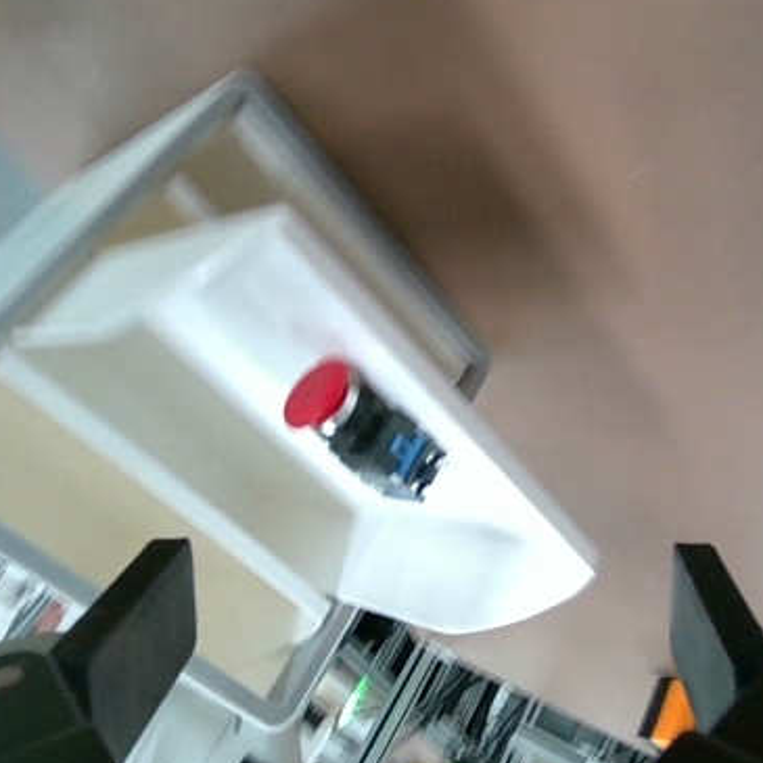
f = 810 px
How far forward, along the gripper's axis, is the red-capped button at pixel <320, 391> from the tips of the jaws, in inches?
roughly 9.2 in
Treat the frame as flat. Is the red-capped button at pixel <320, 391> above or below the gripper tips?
above
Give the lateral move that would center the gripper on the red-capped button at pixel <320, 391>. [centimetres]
7.0 cm left
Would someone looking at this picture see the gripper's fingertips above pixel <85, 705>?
yes
